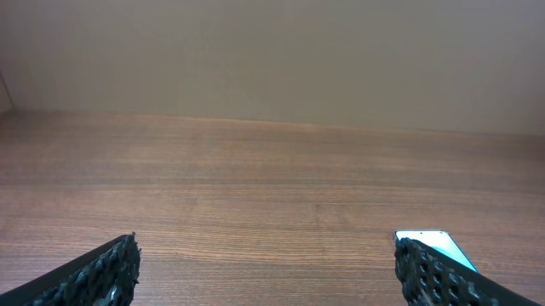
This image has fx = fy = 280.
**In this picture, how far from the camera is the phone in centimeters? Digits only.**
33.5

